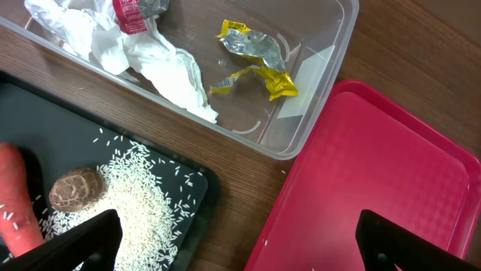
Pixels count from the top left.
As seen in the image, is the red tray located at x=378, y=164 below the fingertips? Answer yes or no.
No.
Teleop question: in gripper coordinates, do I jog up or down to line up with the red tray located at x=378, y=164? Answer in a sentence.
To aim directly at the red tray located at x=378, y=164, the end effector must shift, in its own frame, down.
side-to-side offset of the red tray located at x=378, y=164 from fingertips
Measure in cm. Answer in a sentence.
With respect to the gripper tips, the lateral displacement of the red tray is 19.6 centimeters right.
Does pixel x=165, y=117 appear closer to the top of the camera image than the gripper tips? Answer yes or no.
Yes.
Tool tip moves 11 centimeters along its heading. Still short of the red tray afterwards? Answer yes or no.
Yes
